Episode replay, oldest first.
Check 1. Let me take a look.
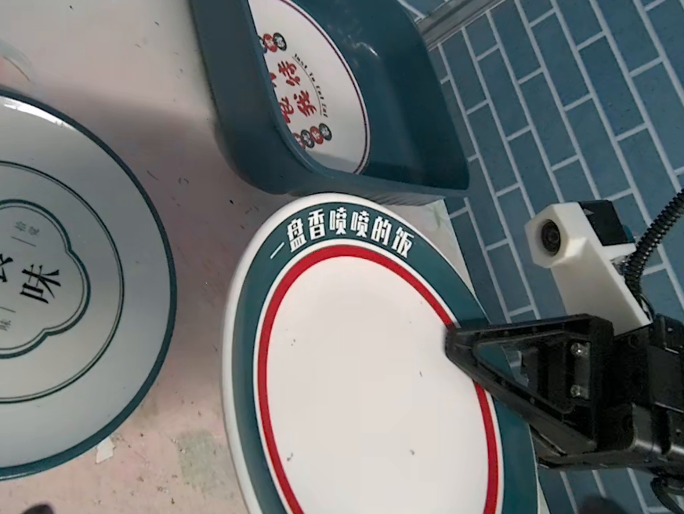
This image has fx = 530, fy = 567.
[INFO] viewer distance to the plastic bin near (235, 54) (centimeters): 39
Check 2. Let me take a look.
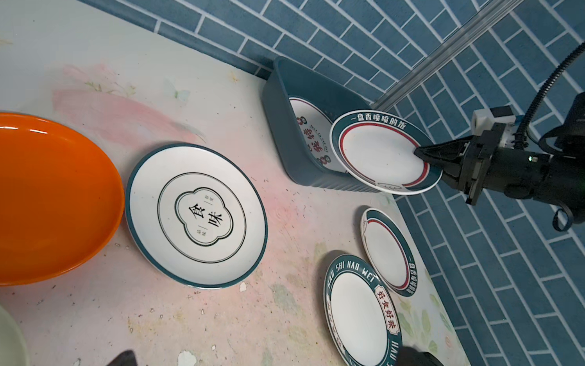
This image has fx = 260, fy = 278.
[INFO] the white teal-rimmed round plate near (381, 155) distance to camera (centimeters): 45
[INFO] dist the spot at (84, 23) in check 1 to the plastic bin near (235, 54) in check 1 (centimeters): 11
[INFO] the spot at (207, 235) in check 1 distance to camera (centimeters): 38
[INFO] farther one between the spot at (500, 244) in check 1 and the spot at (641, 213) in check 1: spot at (500, 244) in check 1
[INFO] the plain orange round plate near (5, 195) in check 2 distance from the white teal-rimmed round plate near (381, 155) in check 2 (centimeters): 46
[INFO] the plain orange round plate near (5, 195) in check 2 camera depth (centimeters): 20
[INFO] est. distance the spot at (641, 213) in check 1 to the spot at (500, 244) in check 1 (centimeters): 18
